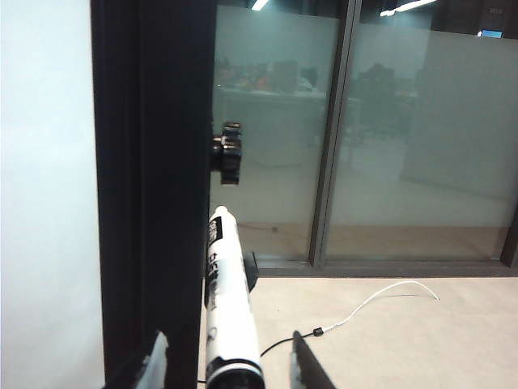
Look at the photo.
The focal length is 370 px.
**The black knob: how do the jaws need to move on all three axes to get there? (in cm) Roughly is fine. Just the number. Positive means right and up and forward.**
(+0, +3, +5)

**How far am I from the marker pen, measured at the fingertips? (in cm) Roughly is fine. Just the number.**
2

